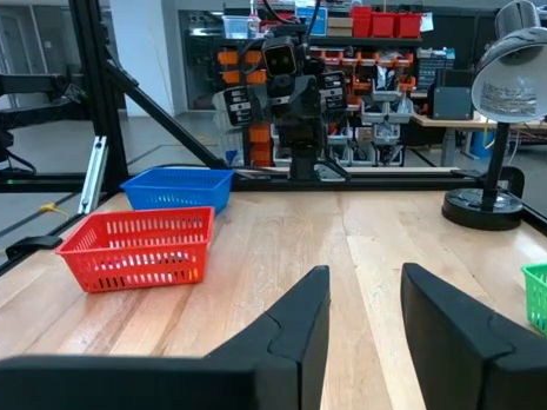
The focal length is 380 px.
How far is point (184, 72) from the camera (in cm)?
484.7
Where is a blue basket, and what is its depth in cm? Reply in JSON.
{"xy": [144, 189], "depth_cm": 58.0}
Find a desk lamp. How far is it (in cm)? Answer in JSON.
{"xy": [528, 81], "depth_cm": 49.9}
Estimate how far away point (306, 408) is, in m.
0.065
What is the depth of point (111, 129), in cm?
68.6
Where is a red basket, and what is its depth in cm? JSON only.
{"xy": [133, 249], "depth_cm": 39.2}
